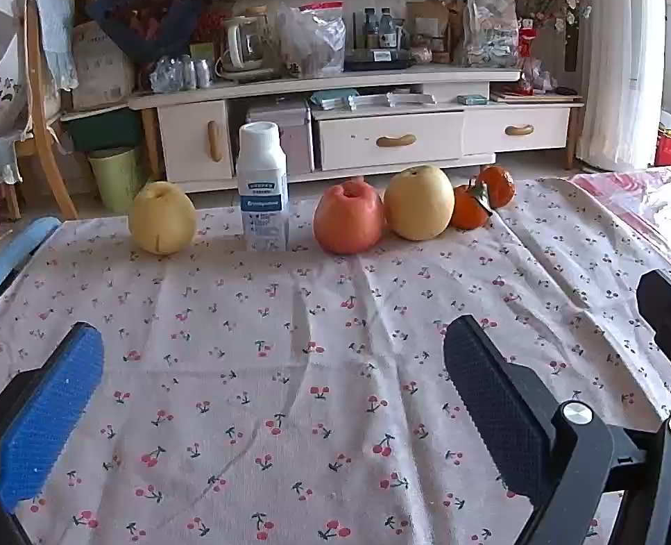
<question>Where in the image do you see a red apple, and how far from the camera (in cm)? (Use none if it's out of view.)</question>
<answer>(346, 214), 41.8 cm</answer>
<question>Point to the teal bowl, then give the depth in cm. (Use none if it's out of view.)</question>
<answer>none</answer>
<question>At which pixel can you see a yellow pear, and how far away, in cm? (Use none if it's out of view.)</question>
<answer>(160, 216), 42.0 cm</answer>
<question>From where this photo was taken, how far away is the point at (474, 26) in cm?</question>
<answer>129.6 cm</answer>
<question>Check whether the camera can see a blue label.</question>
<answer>yep</answer>
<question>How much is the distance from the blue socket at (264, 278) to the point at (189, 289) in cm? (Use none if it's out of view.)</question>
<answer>none</answer>
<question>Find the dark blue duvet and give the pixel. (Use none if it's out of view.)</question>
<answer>none</answer>
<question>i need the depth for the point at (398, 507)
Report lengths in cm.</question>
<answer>22.6 cm</answer>
